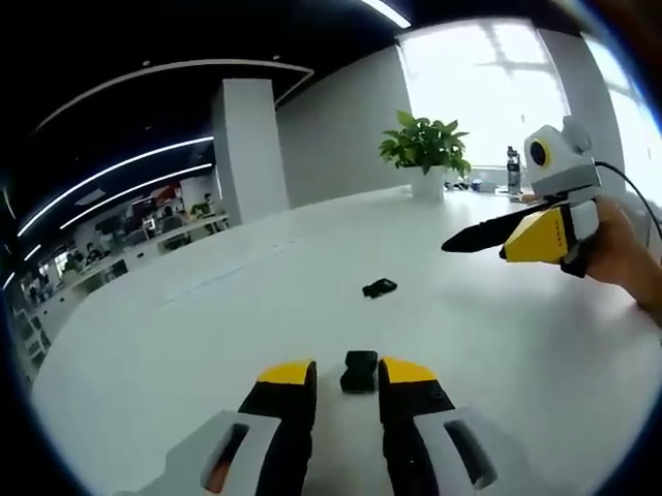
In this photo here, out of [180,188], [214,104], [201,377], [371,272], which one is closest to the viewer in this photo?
[201,377]

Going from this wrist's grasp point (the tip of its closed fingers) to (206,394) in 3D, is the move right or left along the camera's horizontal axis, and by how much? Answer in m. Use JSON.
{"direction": "left", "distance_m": 0.087}

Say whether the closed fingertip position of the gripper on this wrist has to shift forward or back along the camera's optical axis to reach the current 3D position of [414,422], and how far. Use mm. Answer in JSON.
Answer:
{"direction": "back", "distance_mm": 69}

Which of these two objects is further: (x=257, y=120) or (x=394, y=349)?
(x=257, y=120)

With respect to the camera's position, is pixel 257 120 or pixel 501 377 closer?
pixel 501 377

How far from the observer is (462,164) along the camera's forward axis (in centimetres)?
70.3

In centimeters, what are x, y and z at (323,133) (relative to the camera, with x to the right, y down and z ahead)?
(-22.4, -162.7, 251.4)

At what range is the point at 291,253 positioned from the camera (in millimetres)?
359

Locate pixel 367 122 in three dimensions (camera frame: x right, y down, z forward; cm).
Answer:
(30.3, -152.4, 209.3)

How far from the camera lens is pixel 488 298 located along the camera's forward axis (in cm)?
16.1

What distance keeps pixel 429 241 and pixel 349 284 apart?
168 millimetres

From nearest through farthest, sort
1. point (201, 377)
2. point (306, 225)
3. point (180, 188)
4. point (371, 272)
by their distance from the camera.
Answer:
point (201, 377)
point (371, 272)
point (306, 225)
point (180, 188)

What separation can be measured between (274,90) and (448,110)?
241.2 cm

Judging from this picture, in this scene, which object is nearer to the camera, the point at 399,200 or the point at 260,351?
the point at 260,351

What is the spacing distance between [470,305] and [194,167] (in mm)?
5449

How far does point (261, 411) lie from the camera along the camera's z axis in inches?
2.42

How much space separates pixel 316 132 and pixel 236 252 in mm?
2728

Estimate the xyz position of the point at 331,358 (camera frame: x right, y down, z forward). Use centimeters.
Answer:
(-0.6, 6.5, 13.5)

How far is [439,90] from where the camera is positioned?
1557 mm

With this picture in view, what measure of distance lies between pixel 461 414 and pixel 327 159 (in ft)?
9.600

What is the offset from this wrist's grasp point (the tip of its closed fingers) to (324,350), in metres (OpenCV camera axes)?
(-0.009, 0.013, 0.018)

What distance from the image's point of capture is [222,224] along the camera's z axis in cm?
301.1

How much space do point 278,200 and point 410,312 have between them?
266.5 cm

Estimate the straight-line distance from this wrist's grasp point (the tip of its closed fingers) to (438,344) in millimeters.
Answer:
68

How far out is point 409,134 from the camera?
723mm

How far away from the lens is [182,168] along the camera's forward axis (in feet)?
12.016

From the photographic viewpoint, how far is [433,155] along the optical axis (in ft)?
2.249
